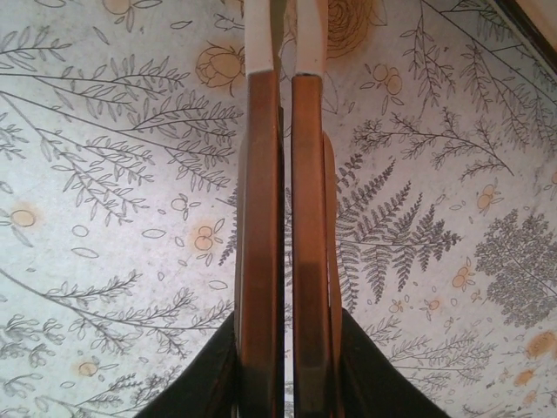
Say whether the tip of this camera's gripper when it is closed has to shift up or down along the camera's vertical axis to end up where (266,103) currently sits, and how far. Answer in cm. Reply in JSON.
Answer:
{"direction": "up", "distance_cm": 5.6}

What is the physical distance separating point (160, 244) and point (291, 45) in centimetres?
11.1

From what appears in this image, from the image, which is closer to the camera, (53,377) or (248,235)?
(248,235)

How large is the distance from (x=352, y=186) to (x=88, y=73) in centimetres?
13.3

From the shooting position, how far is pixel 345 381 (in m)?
0.062

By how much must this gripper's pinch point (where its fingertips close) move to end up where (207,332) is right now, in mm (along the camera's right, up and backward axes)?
(-43, -36, -97)

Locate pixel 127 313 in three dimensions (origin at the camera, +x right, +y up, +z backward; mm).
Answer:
(-79, -52, -174)

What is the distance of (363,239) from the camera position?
20.1cm

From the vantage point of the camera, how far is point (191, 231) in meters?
0.168

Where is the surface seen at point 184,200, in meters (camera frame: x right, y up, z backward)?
(-0.046, 0.005, -0.162)

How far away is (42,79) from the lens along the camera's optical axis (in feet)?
0.423

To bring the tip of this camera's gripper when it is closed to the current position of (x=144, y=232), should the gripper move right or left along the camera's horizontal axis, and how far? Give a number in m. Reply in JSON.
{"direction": "left", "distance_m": 0.067}

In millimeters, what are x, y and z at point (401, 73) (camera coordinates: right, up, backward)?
(61, 70, -170)

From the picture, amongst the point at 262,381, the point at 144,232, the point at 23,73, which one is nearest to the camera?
the point at 262,381

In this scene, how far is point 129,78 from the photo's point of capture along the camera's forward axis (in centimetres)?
13.7

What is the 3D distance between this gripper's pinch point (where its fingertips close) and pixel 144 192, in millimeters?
96

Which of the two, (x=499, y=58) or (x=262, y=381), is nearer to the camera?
(x=262, y=381)

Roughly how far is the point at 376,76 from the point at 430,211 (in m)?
0.090

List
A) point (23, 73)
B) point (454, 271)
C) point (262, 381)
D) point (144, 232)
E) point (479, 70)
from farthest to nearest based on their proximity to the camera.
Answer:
1. point (454, 271)
2. point (479, 70)
3. point (144, 232)
4. point (23, 73)
5. point (262, 381)

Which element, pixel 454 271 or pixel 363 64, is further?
pixel 454 271

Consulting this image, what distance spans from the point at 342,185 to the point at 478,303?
0.159 metres

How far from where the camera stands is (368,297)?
219 mm

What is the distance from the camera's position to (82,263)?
159 millimetres

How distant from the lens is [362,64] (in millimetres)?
162

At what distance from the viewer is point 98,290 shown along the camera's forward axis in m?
0.165

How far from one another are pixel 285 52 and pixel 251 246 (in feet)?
0.373

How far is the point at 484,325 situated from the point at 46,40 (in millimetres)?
324
